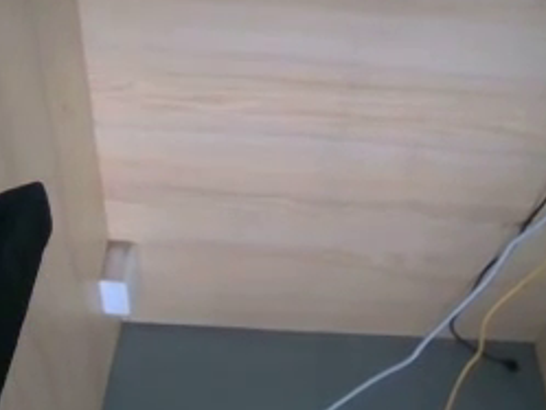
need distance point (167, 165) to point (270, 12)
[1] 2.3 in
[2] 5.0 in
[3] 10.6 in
3
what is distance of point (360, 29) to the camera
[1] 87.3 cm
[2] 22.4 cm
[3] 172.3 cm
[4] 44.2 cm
1
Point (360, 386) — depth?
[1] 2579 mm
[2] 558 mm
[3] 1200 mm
3
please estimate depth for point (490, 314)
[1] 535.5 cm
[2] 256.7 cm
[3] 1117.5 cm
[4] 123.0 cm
4
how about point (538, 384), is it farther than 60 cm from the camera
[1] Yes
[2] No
1
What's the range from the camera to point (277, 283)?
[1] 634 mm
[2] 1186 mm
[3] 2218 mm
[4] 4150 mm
2
